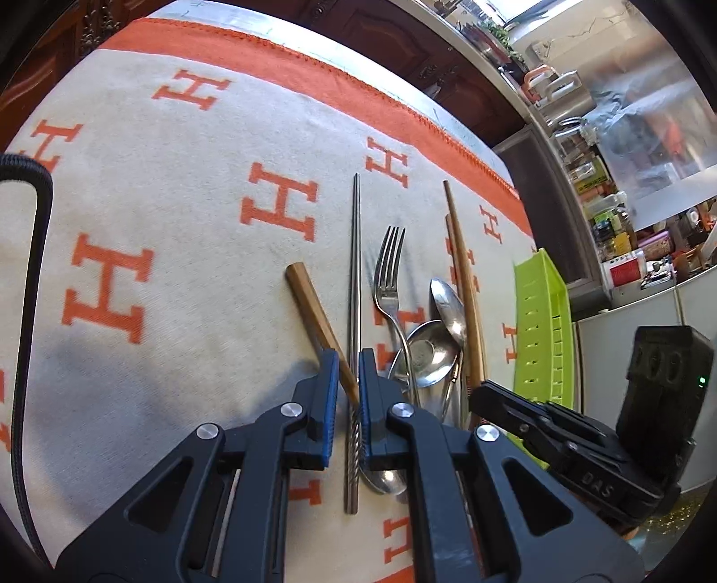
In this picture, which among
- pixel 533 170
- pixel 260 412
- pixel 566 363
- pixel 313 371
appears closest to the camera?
pixel 260 412

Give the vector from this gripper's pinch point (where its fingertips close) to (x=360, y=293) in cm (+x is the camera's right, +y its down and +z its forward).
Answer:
(0.6, -2.8, 3.5)

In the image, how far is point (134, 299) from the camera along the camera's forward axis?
96mm

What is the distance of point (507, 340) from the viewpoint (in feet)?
0.851

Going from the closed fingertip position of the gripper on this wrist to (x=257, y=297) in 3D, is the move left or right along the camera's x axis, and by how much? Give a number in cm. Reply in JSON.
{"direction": "left", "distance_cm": 4.6}

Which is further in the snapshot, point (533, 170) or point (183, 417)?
point (533, 170)

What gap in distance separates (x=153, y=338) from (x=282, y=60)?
26.2cm

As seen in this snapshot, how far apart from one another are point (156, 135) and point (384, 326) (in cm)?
18.8

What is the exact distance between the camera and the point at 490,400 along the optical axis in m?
0.135

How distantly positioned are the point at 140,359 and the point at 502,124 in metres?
1.111

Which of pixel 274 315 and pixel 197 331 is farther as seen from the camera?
pixel 274 315

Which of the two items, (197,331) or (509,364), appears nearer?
(197,331)

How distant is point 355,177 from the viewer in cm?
19.6

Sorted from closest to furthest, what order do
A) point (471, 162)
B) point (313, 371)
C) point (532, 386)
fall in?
point (313, 371) < point (532, 386) < point (471, 162)

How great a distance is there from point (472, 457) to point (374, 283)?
127 mm

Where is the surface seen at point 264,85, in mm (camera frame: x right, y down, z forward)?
(-71, -159, 175)

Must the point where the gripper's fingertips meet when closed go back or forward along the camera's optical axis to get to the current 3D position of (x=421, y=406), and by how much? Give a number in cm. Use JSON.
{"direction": "forward", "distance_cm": 3.7}

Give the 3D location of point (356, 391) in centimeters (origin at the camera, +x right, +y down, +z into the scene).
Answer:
(0.3, 5.9, 13.8)

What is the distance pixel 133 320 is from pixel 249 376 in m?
0.061

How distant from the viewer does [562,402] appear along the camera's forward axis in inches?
10.05

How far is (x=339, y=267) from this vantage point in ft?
0.539

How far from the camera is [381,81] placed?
29.3 cm

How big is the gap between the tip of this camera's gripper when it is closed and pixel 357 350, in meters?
0.022

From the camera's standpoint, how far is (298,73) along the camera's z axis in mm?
203

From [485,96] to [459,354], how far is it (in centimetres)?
89.3

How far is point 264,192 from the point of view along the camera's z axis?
0.150 metres

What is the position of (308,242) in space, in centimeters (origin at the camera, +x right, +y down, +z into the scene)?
(-2.4, -2.2, 15.8)
